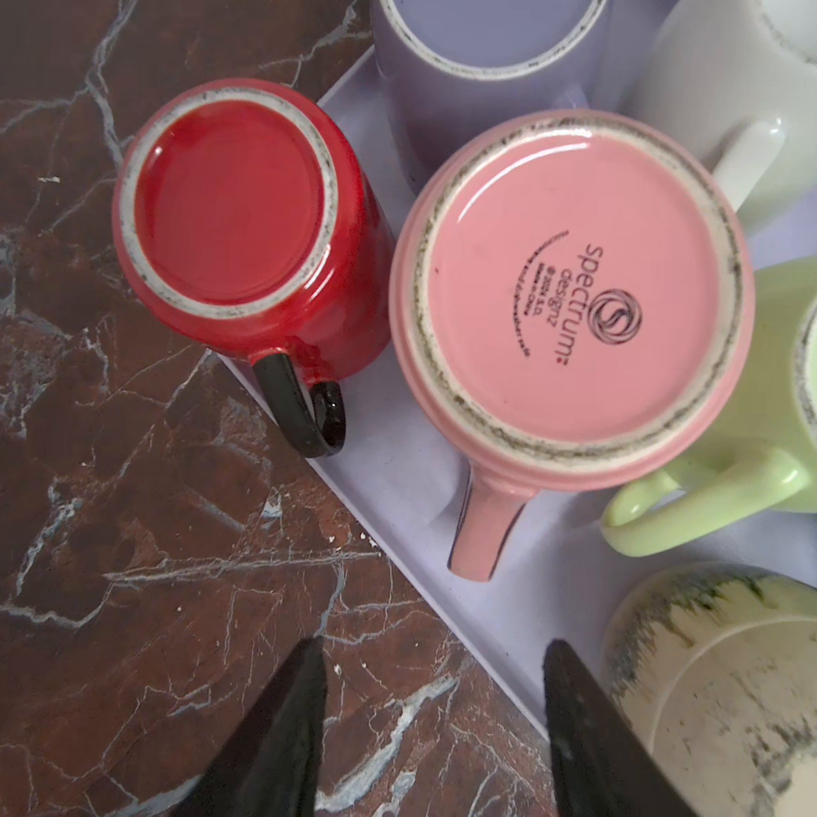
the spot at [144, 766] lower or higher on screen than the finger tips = lower
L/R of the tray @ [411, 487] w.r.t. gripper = left
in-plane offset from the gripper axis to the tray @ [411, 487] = 1.2 centimeters left and 4.4 centimeters down
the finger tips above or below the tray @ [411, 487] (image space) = below
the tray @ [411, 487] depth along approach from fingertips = 12.0 centimeters
